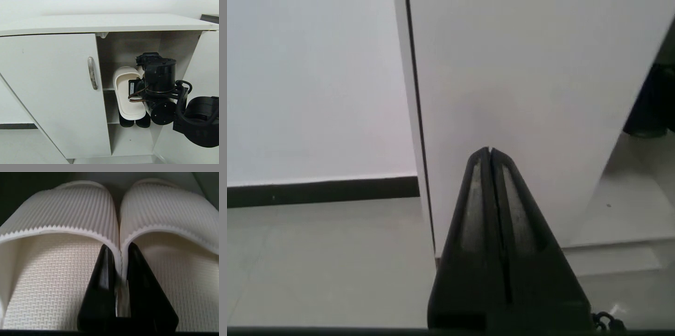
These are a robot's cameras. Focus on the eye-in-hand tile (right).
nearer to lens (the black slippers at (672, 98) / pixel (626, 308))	the black slippers at (672, 98)
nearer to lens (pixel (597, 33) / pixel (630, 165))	pixel (597, 33)
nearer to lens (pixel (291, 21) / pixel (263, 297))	pixel (291, 21)
